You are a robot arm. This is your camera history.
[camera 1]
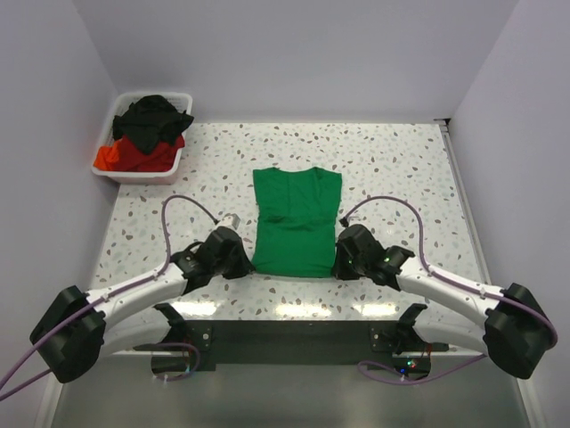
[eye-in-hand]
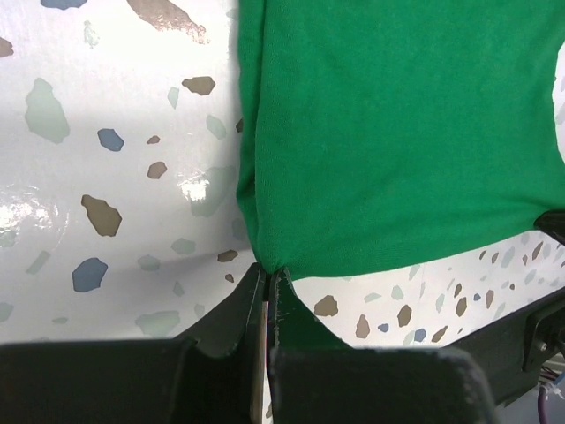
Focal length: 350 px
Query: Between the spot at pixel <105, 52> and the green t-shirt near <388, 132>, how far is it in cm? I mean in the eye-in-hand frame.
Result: about 13.6 centimetres
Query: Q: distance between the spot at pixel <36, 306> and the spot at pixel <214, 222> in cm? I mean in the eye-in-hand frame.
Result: about 7.9 centimetres
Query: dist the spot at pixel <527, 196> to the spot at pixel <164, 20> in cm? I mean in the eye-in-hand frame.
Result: about 24.8 centimetres
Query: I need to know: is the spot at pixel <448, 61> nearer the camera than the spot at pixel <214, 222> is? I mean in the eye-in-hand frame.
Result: no
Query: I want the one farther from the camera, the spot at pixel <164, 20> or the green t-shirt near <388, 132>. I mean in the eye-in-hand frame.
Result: the green t-shirt near <388, 132>
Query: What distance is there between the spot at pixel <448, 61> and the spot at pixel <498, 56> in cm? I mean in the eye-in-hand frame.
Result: about 4.7 centimetres
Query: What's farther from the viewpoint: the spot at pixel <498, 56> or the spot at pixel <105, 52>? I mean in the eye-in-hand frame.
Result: the spot at pixel <498, 56>
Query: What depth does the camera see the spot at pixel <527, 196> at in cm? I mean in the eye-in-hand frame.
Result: about 23.8 centimetres
